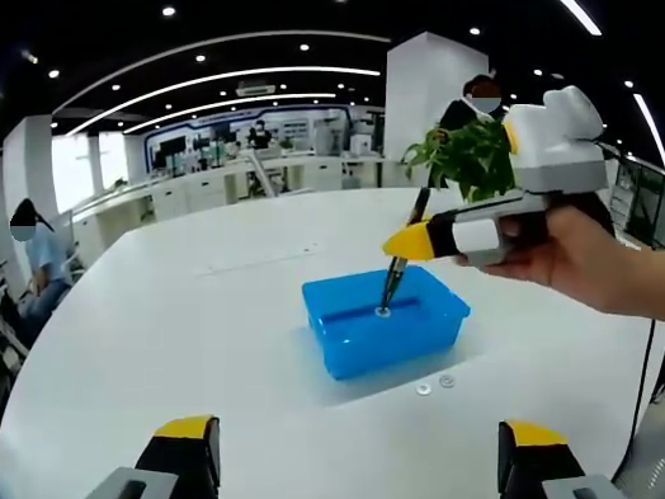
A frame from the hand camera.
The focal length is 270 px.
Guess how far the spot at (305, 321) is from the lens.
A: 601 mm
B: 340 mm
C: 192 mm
B
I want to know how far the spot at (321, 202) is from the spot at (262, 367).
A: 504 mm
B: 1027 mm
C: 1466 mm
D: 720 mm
D
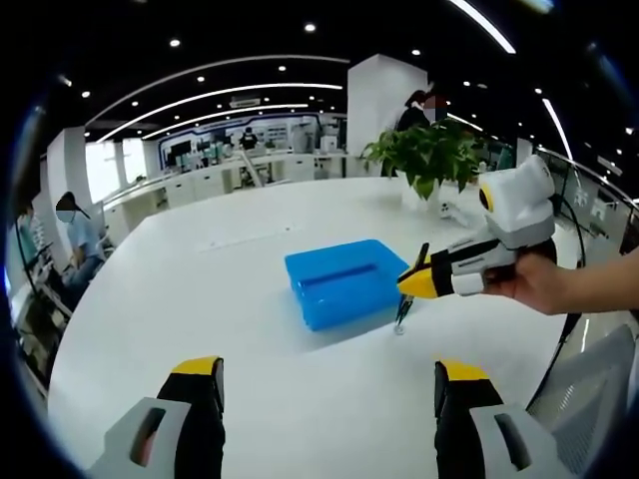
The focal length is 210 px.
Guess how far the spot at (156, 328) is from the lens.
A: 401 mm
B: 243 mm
B
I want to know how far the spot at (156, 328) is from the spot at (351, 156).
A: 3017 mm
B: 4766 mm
A
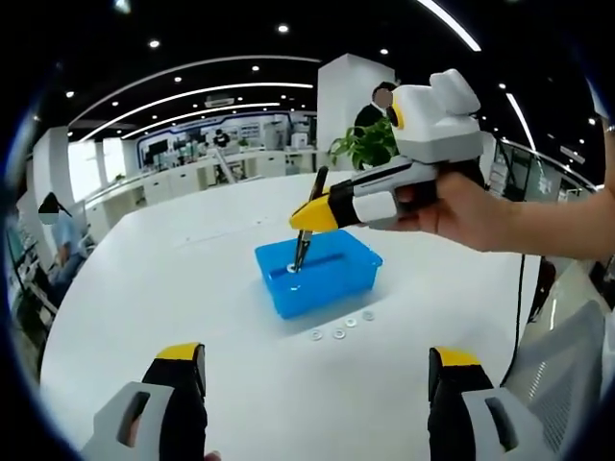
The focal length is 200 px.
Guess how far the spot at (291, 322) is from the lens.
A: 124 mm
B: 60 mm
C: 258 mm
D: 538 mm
C
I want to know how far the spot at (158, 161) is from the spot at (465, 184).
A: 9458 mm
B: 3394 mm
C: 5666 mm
C
